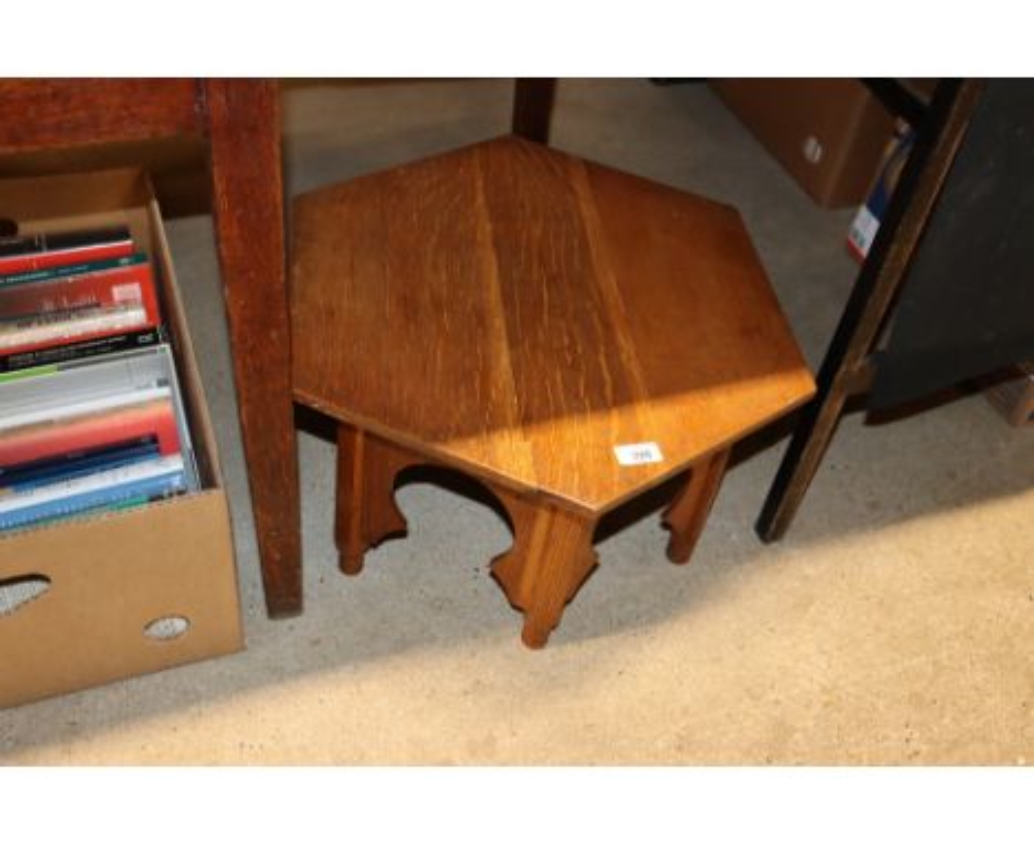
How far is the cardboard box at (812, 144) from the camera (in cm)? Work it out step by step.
Edges: (729, 78), (848, 207)
Actual size ≈ 31.2 cm
Apparent size = √((848 - 729)² + (207 - 78)²) = 176 px
Focal length ≈ 1070 px
Depth = focal length × actual size / apparent size = 1070 × 31.2 / 176 = 189.7 cm
